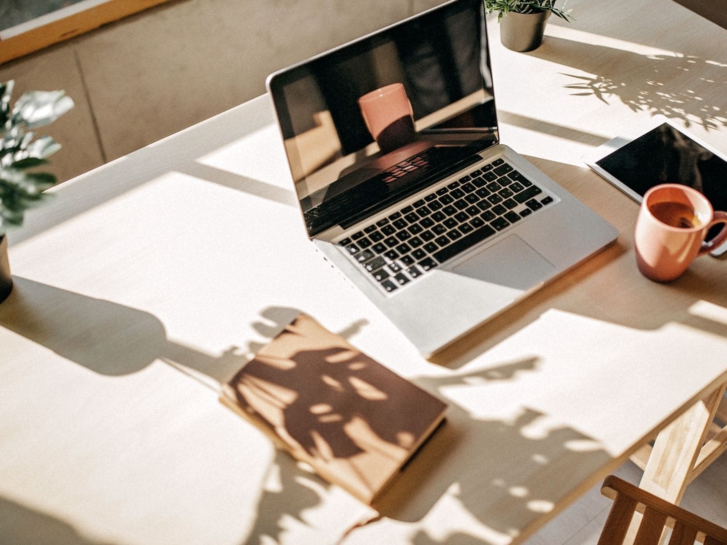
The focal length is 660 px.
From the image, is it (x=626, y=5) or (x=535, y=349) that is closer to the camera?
(x=535, y=349)

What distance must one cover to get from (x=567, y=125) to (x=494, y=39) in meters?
0.30

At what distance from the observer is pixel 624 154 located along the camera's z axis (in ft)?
3.67

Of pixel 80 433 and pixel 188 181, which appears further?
pixel 188 181

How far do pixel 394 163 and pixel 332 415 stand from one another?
0.42 meters

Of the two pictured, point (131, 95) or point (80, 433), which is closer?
point (80, 433)

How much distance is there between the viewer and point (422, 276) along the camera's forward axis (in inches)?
37.1

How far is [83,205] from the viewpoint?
1.10m

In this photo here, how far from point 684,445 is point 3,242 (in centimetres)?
121

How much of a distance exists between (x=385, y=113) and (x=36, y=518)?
2.31ft

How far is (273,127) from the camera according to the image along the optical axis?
1208mm

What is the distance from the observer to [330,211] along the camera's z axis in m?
1.00

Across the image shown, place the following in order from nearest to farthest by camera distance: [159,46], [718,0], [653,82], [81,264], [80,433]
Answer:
[80,433], [81,264], [653,82], [159,46], [718,0]

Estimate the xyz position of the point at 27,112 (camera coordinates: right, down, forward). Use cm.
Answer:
(-42, -20, 83)

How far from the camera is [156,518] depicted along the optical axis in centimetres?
78

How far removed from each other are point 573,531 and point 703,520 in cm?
48

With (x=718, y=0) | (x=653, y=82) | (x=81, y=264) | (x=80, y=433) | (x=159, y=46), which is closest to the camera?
(x=80, y=433)

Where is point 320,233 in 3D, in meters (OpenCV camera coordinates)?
(-0.06, -0.06, 1.00)

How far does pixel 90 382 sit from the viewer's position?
35.3 inches

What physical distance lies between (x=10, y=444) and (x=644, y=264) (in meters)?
0.89

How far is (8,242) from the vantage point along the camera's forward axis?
1.05 m

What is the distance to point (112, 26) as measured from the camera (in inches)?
70.2

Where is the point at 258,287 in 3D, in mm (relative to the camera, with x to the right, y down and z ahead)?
(-157, 22, 987)
